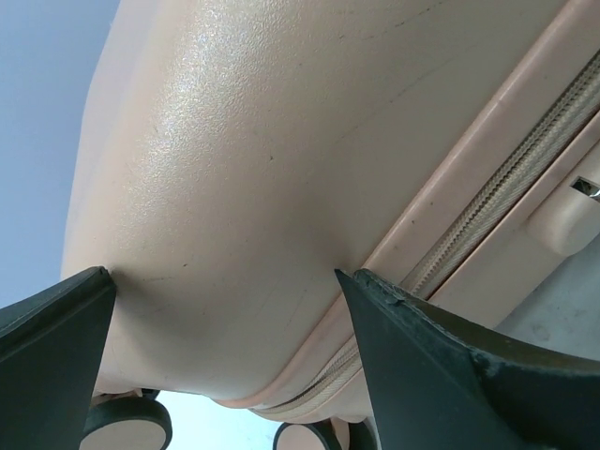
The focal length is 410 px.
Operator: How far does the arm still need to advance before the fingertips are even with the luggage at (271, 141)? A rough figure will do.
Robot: 1 cm.
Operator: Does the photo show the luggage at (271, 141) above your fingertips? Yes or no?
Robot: Yes.
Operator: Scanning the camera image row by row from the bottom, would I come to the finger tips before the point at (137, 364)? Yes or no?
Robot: No.
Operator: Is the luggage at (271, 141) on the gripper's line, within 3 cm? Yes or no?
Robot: No.
